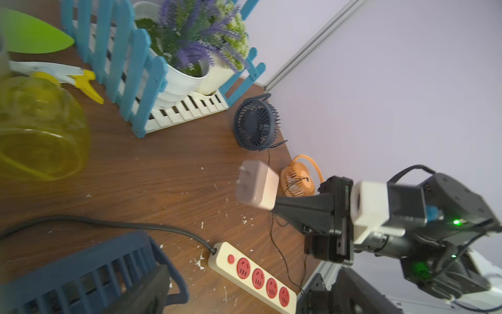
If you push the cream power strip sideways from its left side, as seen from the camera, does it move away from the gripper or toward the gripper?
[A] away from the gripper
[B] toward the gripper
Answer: [B] toward the gripper
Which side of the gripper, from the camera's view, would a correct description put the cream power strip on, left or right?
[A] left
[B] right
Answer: [A] left
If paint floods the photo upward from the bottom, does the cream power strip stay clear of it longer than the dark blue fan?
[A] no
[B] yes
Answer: [A] no
